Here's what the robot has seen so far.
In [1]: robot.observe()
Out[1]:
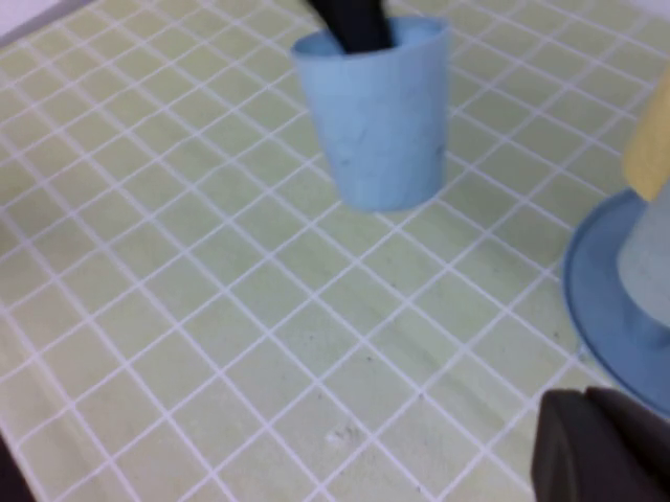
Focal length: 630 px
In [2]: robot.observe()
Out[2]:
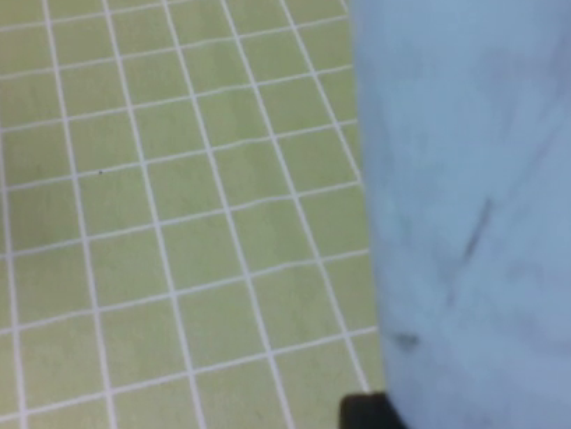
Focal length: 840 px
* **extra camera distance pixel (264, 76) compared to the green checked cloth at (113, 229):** 3.3 inches.
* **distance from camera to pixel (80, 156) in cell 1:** 22.8 inches.
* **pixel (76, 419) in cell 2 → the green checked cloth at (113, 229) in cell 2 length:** 4.9 inches.
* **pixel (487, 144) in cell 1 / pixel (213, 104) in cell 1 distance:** 10.0 inches.
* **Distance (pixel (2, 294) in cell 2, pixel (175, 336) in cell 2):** 4.2 inches.
